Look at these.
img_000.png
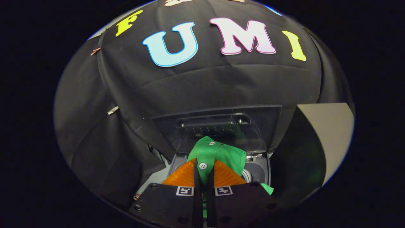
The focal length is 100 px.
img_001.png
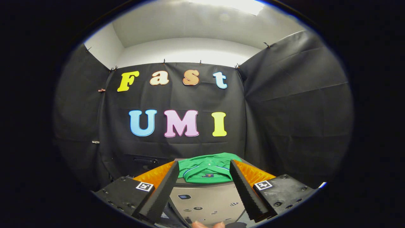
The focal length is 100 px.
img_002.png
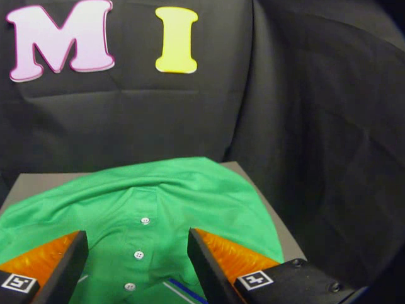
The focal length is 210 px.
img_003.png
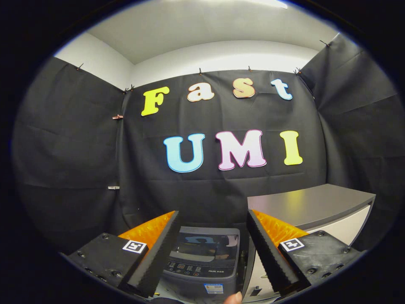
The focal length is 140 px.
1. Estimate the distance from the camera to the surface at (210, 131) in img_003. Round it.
101 cm
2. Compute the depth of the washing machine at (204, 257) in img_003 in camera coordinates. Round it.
30 cm
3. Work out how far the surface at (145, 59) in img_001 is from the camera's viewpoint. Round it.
110 cm
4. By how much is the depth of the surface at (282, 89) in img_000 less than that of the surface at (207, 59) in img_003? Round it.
71 cm
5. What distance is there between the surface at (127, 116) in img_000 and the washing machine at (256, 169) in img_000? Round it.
94 cm
